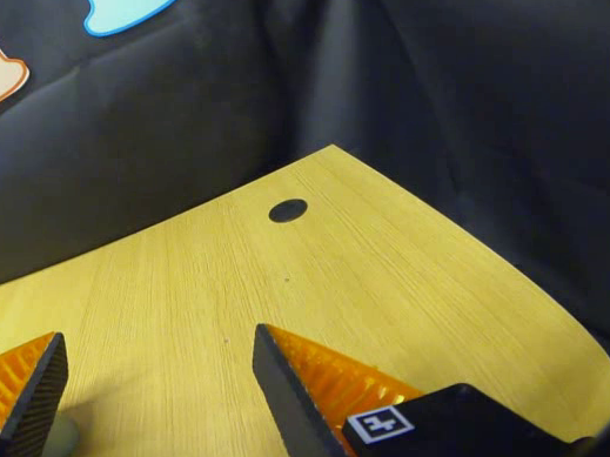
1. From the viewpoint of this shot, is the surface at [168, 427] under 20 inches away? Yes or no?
Yes.
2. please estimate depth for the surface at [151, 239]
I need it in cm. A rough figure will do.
~55 centimetres.
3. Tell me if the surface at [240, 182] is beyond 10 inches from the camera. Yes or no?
Yes.
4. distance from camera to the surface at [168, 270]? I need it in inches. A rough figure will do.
~18 inches.
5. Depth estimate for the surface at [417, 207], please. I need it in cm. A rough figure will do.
~42 centimetres.
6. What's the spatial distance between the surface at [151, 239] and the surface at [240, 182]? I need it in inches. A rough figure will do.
~7 inches.
